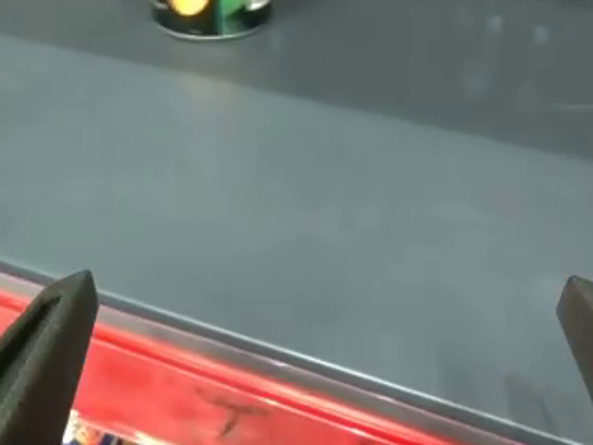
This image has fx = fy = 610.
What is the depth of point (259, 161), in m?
0.23
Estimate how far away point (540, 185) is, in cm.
22.8
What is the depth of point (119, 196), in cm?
22.0
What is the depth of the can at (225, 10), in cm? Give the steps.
Real size ≈ 5.9 cm
Endpoints: (152, 10), (270, 10)
Size in the image = 270 - 152 = 118 px
Distance = focal length · real size / size in the image = 610 · 5.9 / 118 = 30.5 cm
